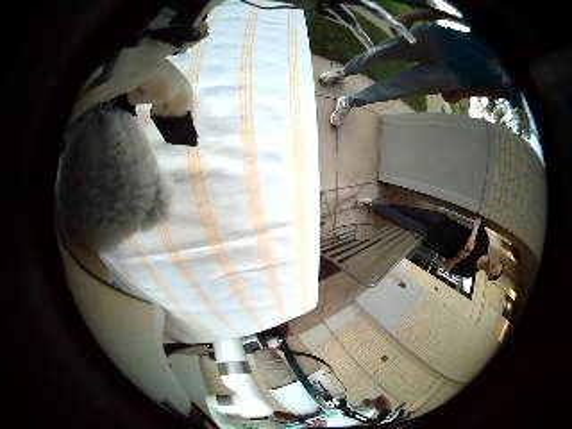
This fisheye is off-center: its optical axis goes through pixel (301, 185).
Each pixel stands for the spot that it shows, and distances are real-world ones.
Q: Let me check the distance from the point at (231, 147) to the point at (333, 163).
A: ~42.4 inches
Q: Check the photo: how much farther is the point at (354, 174) than the point at (251, 206)?
A: ~43.8 inches
Q: What is the depth value of the point at (406, 261)?
A: ~111.9 inches
Q: Does the point at (383, 285) or the point at (231, 147) sit farther from the camera?
A: The point at (383, 285)
Q: What is the Euclidean distance between the point at (383, 285) and the point at (354, 174)?
A: ~128.9 inches
